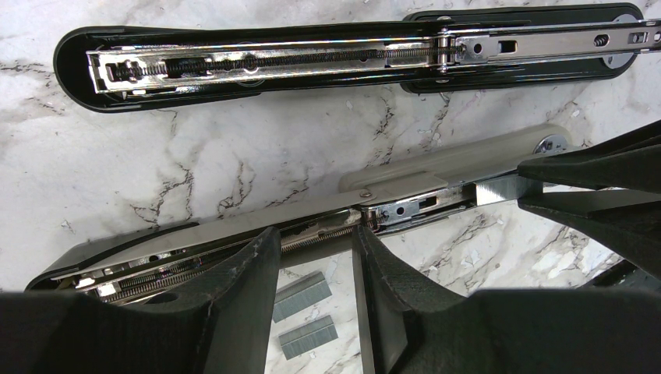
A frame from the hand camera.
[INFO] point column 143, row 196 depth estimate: 6 inches
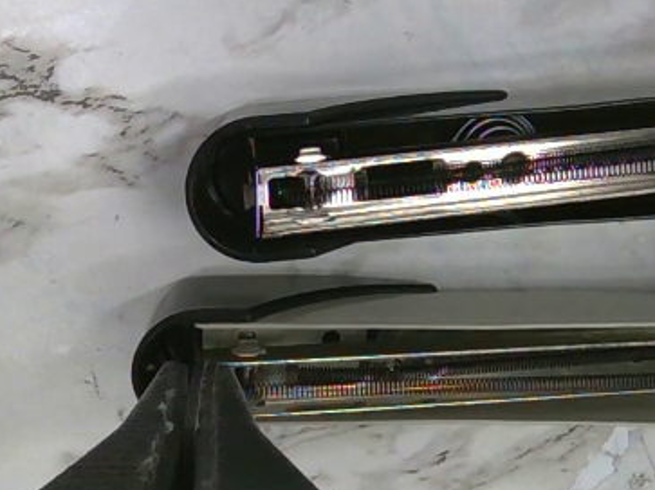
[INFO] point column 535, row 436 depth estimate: 8 inches
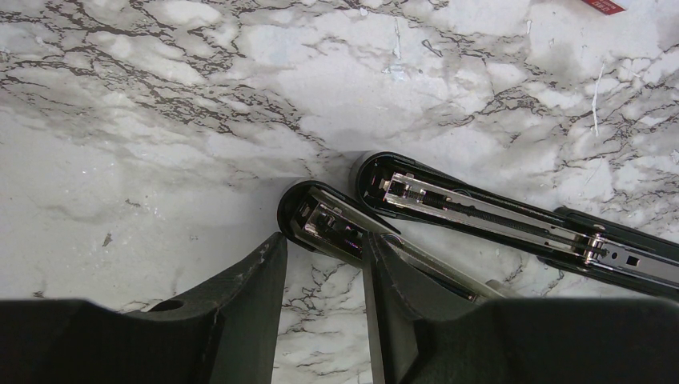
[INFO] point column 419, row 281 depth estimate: 4 inches
